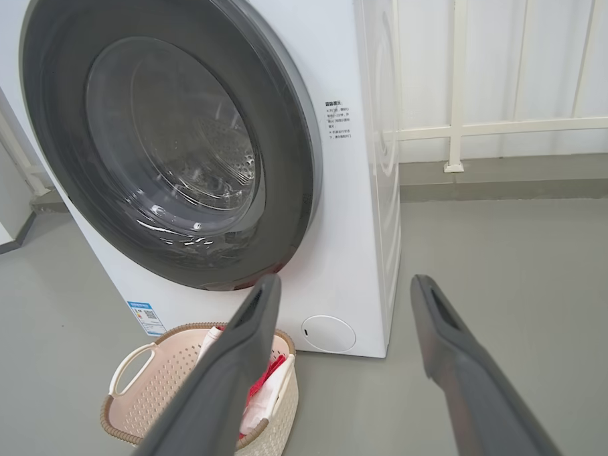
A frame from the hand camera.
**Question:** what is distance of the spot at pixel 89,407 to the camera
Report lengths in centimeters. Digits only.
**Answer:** 70.7

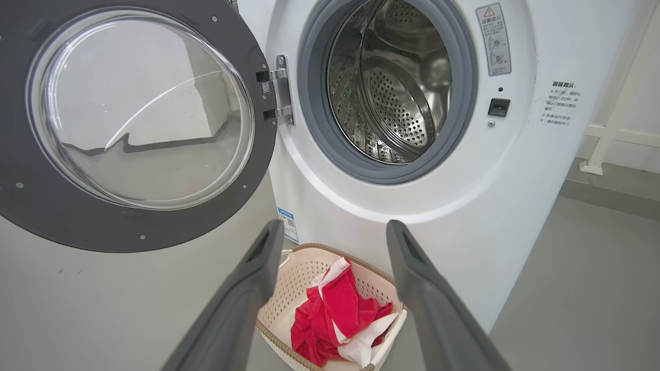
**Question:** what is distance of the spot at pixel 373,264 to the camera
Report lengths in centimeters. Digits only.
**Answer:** 59.6

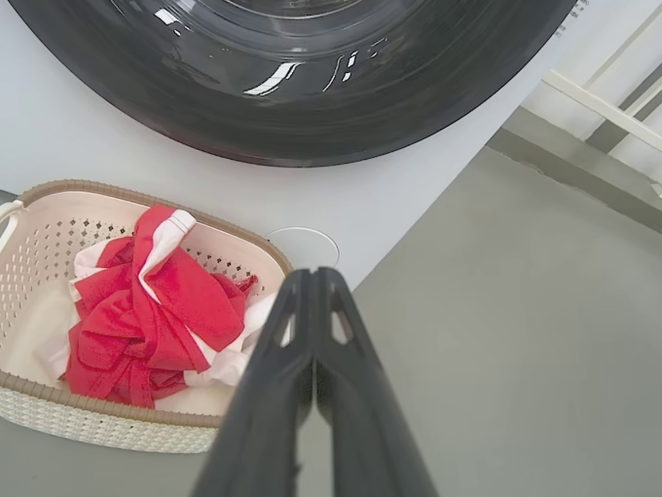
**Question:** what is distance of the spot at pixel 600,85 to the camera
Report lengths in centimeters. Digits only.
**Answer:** 148.3

